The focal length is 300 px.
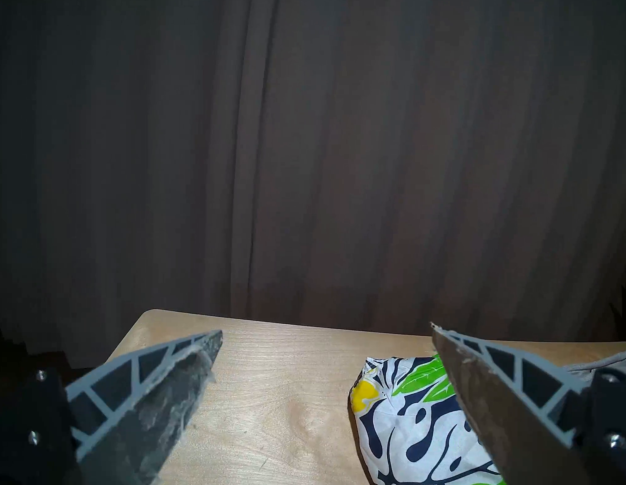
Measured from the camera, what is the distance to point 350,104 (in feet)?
2.85

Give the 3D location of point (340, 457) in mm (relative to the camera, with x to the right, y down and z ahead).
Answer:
(27, 230, 297)

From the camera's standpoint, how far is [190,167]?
3.011ft

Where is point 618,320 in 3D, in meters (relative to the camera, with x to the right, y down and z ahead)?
(1.286, 0.324, 0.995)

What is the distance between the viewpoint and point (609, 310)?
3.520ft

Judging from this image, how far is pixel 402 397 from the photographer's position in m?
0.31

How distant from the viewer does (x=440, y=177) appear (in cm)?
93.4

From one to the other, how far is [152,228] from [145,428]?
103.7 cm

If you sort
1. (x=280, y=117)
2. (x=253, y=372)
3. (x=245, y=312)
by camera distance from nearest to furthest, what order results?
(x=253, y=372)
(x=280, y=117)
(x=245, y=312)

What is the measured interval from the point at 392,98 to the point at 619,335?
52.33 inches

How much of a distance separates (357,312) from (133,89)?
1.03 m

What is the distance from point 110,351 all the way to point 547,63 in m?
1.89

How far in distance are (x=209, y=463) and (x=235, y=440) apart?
1.44 inches

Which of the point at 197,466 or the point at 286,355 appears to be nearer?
the point at 197,466

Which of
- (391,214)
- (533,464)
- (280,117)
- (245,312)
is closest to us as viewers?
(533,464)

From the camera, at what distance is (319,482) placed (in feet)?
0.88

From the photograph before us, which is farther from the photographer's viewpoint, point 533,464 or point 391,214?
point 391,214

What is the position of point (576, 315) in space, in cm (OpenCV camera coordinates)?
(115.3, 31.6, 111.5)

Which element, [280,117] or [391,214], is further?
[391,214]

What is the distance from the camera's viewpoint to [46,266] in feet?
3.32

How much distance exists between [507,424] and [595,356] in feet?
2.35

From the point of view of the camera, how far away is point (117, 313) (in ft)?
3.56

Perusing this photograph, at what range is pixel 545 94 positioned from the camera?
32.48 inches
